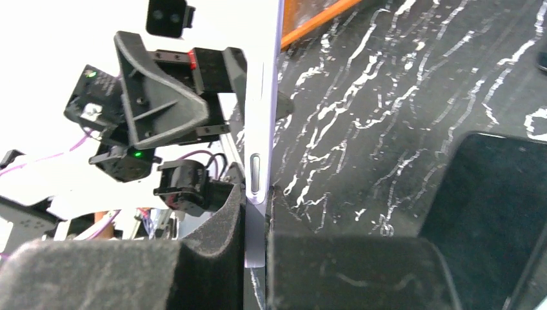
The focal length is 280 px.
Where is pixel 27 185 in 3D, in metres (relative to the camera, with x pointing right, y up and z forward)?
(-0.364, -0.040, 0.408)

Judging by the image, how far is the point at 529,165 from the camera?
0.18 meters

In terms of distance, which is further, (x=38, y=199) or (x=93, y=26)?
(x=93, y=26)

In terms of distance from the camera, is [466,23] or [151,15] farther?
[151,15]

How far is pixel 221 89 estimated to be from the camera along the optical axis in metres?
0.30

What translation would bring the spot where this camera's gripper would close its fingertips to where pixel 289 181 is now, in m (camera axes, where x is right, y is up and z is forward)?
(0.031, -0.018, 0.267)

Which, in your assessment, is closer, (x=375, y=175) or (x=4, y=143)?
(x=375, y=175)

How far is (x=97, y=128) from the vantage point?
314 millimetres

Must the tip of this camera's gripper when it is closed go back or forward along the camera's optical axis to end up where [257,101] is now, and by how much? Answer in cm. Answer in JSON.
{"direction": "back", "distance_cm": 4.2}

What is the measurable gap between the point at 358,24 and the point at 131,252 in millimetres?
423

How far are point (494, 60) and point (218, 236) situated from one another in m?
0.26

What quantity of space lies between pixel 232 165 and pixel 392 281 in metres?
0.60

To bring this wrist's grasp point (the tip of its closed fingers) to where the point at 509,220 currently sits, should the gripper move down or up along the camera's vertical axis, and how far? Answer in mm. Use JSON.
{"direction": "down", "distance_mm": 24}

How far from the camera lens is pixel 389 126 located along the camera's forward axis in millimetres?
291

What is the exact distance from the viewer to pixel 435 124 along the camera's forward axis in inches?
9.78

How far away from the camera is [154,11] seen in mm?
274

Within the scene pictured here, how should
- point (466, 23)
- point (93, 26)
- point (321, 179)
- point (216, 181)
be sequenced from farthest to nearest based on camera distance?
point (93, 26), point (216, 181), point (321, 179), point (466, 23)

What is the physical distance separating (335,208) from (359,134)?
91 millimetres

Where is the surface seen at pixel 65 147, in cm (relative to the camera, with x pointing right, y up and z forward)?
(-30.6, 1.5, 40.6)

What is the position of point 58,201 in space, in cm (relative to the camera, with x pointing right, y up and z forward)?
(-35.7, -7.3, 45.8)

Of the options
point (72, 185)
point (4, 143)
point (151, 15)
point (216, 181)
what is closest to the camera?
point (151, 15)

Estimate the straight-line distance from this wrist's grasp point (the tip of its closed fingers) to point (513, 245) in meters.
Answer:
0.17

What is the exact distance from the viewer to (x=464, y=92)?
23.4cm

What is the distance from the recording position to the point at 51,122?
649 millimetres

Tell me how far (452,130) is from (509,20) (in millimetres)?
95

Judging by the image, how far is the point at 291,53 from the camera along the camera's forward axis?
1.736 feet

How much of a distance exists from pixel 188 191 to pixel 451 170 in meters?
0.36
